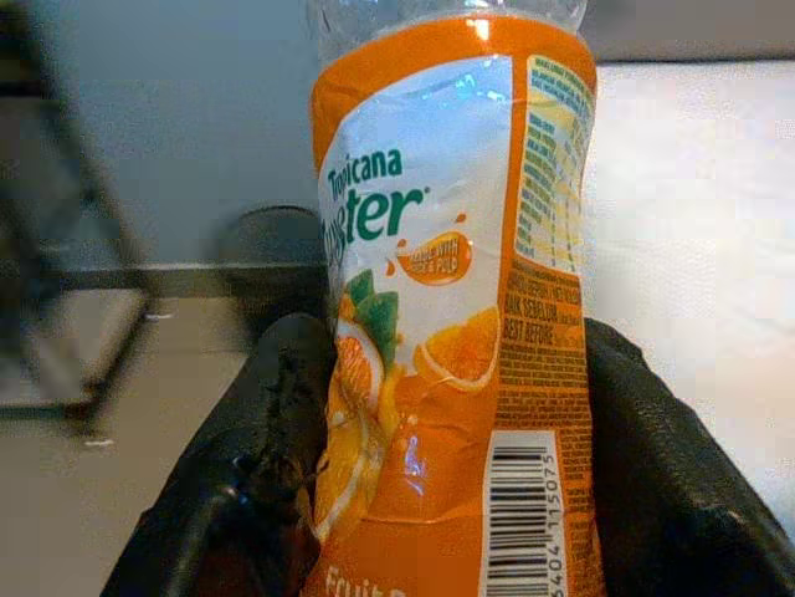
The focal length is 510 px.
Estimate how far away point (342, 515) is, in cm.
6.6
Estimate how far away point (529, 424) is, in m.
0.068
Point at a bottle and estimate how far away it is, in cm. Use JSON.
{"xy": [452, 311], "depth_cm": 6.7}
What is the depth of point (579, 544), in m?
0.067
